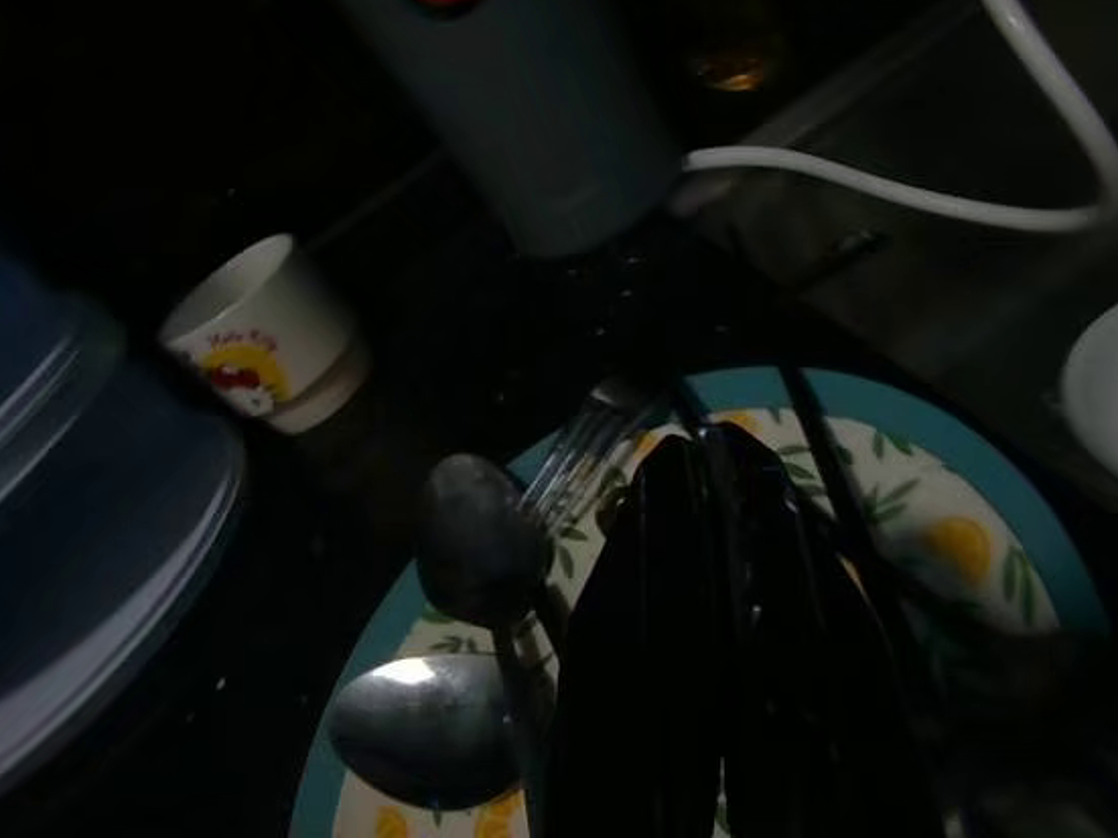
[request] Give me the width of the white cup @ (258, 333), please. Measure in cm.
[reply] Edge to edge, the white cup @ (258, 333) spans 7.4 centimeters.
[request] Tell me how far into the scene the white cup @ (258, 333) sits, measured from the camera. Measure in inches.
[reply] The white cup @ (258, 333) appears at a camera distance of 15.8 inches.
